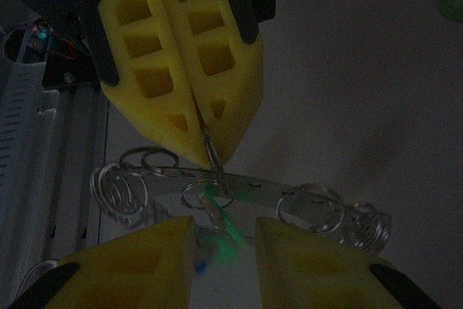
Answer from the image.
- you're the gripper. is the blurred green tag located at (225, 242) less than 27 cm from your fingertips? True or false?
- True.
